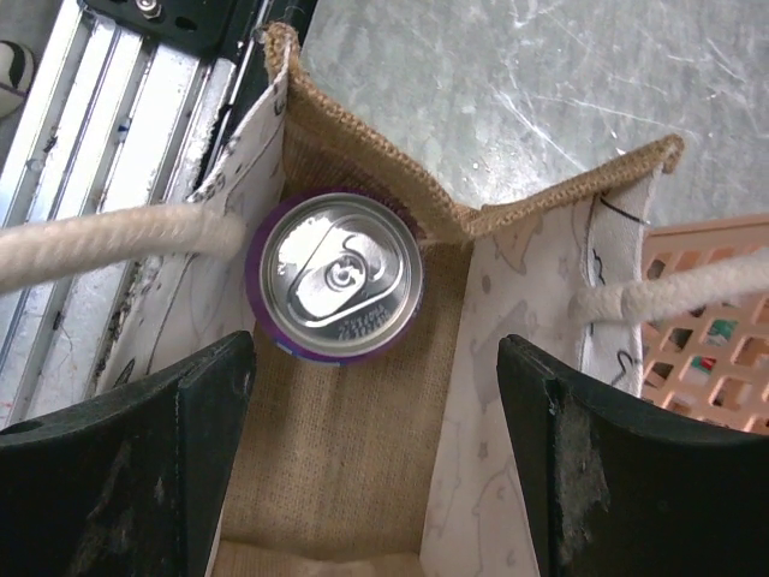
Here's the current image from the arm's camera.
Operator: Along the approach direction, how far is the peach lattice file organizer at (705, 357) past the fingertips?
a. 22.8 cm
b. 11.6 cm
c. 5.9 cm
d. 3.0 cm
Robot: d.
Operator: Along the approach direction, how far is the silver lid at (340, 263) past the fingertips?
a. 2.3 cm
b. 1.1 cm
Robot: a.
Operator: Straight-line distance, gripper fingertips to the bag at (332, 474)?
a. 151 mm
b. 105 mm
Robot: a.
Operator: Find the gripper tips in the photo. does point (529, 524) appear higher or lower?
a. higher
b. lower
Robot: b.
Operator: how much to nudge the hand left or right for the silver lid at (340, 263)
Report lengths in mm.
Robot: Left 14 mm.
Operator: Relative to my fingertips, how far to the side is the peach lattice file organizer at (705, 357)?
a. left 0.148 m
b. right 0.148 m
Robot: b.
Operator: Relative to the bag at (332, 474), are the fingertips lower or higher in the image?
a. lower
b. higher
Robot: b.
